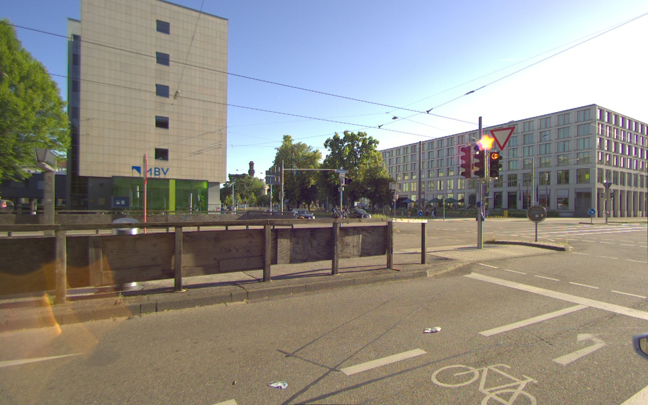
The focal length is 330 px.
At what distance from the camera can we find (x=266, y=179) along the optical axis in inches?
1366

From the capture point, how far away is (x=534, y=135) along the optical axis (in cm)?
7964

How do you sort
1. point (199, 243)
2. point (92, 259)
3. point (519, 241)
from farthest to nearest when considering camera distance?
point (519, 241)
point (199, 243)
point (92, 259)

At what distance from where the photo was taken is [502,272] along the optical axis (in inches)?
294

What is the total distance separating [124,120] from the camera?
3408 cm

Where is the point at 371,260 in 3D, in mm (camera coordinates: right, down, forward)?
(1098, 1300, 8084)

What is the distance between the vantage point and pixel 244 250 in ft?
18.5

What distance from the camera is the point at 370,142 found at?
66.8 m

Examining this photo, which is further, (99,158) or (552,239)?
(99,158)

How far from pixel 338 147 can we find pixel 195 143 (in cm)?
3357

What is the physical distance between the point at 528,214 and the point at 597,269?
5.79 metres

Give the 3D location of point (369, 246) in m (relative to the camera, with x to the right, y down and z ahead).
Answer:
(0.93, 0.86, 7.13)

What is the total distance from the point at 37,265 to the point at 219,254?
2309 millimetres

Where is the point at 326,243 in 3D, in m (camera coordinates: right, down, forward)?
(0.00, 0.73, 6.56)

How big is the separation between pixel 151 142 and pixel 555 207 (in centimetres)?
8176

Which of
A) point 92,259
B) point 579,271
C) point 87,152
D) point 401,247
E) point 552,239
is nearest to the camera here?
point 92,259

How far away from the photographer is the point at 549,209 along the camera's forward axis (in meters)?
68.9

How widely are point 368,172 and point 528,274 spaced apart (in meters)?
52.0

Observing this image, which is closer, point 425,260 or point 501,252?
point 425,260

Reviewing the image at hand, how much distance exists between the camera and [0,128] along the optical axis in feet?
84.3

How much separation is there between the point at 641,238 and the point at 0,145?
1509 inches

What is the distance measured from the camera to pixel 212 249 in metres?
5.39
